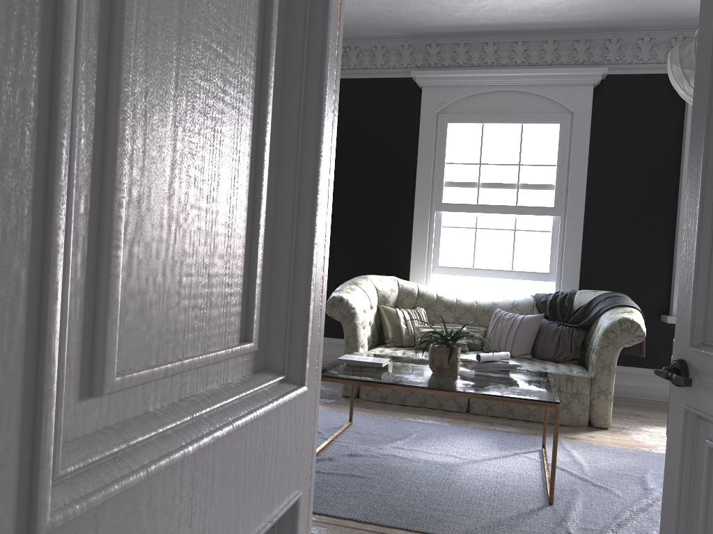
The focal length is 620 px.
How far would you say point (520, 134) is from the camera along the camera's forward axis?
6826 mm

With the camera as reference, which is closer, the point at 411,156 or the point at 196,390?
the point at 196,390

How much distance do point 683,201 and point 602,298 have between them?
162cm

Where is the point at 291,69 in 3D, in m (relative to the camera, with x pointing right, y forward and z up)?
(-0.09, 0.87, 0.30)

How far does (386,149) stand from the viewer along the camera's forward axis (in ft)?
23.9

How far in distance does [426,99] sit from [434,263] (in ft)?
6.15

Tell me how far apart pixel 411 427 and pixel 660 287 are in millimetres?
3496

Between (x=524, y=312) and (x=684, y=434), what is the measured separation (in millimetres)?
4580

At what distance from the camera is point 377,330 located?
6248 mm

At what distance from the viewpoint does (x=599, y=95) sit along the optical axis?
22.0 ft

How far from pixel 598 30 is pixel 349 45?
9.08ft

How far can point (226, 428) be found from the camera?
26.3 inches

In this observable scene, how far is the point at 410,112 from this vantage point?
7221mm

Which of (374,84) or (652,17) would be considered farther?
(374,84)

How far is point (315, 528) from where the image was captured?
2.87m

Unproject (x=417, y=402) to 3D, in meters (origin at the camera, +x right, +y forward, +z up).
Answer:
(0.54, 5.50, -1.10)

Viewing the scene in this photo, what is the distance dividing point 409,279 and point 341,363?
10.1 ft

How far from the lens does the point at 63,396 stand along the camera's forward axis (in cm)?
45

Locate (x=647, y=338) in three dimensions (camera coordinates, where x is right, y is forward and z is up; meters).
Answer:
(3.10, 6.59, -0.63)

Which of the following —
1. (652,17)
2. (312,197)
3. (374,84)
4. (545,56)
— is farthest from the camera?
(374,84)

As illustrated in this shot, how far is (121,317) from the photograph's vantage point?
0.55 m

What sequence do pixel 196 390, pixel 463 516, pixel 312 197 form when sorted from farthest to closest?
pixel 463 516
pixel 312 197
pixel 196 390

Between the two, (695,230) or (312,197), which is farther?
(695,230)
